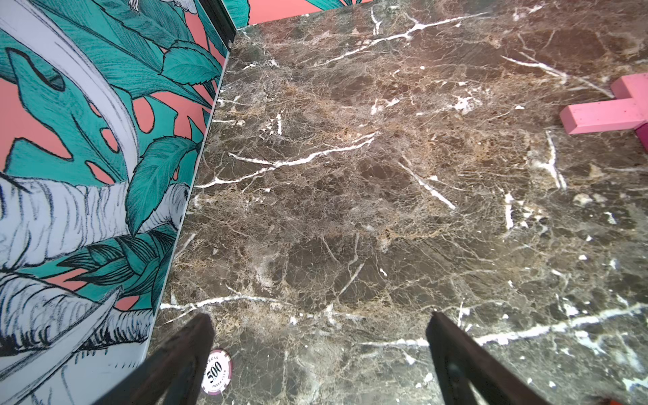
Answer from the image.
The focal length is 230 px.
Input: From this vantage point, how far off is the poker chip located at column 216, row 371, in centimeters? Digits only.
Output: 25.4
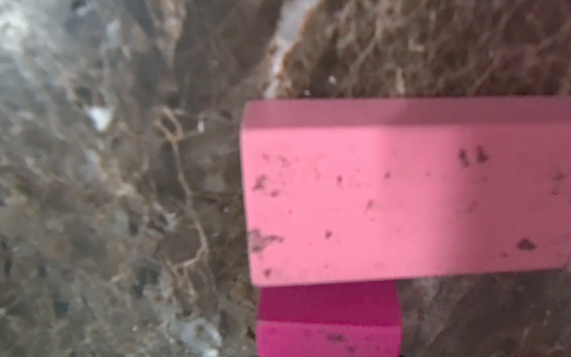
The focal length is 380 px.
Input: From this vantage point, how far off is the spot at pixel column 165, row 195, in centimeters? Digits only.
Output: 7.9
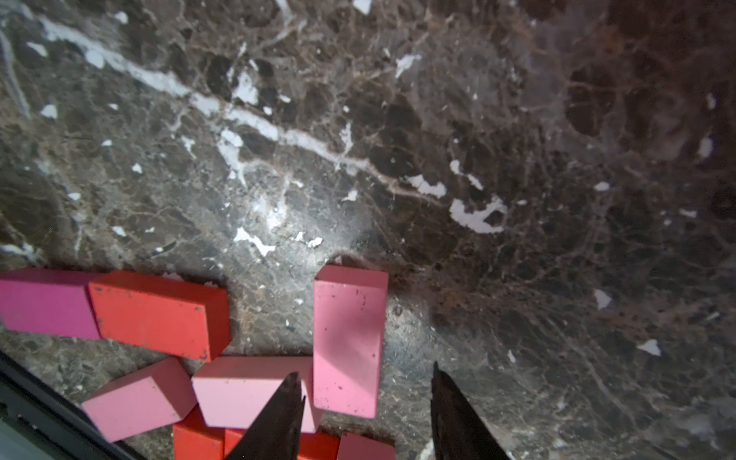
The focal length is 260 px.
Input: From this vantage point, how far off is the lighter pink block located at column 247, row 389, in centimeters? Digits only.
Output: 12.2
